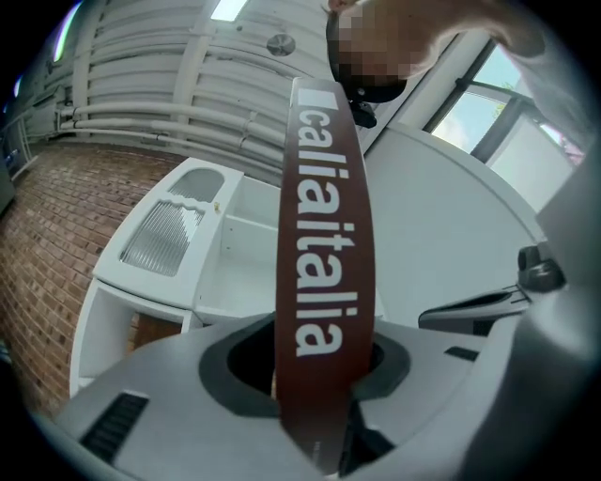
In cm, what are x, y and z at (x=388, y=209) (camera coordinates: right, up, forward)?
(66.9, 23.6, 97.6)

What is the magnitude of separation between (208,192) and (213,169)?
0.579 feet

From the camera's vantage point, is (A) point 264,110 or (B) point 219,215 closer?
(B) point 219,215

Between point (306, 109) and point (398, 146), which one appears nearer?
point (306, 109)

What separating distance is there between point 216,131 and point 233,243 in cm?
109.6

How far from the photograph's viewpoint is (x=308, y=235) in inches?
2.55

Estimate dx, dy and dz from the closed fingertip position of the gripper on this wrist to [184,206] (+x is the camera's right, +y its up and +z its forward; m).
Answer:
(-0.392, 0.167, 0.274)

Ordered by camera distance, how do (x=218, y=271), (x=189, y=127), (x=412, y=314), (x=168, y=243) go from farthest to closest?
(x=189, y=127) > (x=412, y=314) > (x=218, y=271) > (x=168, y=243)

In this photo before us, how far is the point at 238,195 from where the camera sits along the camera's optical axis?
718mm

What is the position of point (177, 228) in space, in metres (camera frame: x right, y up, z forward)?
(-0.366, 0.035, 0.339)

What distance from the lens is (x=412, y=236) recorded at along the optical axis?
2.518 feet

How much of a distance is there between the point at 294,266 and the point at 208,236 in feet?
1.326

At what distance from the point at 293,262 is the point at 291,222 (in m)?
0.019

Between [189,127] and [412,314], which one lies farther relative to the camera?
[189,127]

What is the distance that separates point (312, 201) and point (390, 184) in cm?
124.7

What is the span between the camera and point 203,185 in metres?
0.487

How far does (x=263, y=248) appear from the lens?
0.606 metres

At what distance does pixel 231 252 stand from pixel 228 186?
11.46 inches

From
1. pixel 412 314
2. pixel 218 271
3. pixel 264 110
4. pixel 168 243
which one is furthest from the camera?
pixel 264 110

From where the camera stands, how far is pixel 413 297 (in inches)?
26.43

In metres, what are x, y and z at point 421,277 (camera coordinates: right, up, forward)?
(0.695, -0.214, 0.663)

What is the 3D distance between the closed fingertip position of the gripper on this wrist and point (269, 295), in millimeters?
555

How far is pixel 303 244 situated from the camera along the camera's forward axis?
6.4cm

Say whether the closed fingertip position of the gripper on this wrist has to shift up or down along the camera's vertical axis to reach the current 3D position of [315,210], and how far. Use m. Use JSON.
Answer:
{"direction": "up", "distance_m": 0.068}

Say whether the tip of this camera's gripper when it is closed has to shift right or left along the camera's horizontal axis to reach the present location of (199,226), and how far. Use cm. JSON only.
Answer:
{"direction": "left", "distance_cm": 31.0}

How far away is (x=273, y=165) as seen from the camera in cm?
124.4

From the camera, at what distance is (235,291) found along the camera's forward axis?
0.548 metres
